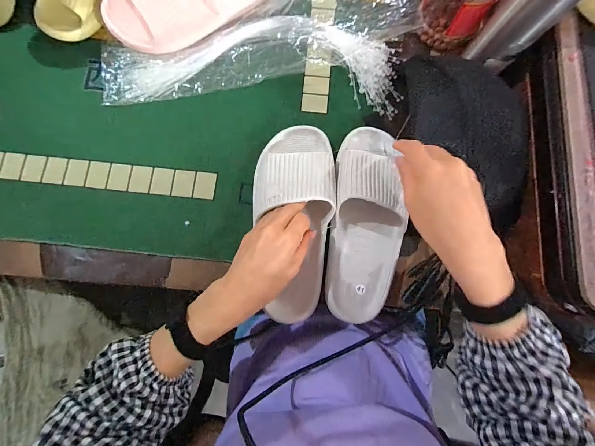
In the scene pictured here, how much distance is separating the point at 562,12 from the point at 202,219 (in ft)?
1.633

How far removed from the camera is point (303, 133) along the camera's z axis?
16.52 inches

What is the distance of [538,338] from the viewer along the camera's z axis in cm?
27.0

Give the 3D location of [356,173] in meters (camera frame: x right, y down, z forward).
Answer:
(0.075, -0.062, 0.371)

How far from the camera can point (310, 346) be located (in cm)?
41.0

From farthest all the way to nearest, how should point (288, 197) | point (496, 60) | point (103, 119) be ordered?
1. point (103, 119)
2. point (496, 60)
3. point (288, 197)

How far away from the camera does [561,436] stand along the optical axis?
0.258 metres

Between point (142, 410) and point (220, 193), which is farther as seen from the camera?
point (220, 193)

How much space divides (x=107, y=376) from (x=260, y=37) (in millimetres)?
483

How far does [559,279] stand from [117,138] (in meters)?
0.613

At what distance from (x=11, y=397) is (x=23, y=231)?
0.237 m

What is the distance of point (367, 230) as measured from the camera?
0.401 metres

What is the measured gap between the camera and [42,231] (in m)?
0.412

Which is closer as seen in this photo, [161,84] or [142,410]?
[142,410]

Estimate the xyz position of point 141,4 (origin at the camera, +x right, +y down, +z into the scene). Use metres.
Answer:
(-0.213, -0.297, 0.400)

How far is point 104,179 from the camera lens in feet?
1.390

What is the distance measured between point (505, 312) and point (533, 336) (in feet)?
0.095

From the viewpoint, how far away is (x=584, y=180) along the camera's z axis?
1.032 ft

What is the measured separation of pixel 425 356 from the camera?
45.3cm

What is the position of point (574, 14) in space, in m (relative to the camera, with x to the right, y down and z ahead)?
(0.322, -0.242, 0.341)

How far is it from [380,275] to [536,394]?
18.2 cm

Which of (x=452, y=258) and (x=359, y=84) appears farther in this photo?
(x=359, y=84)

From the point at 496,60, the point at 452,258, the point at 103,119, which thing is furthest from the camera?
the point at 103,119
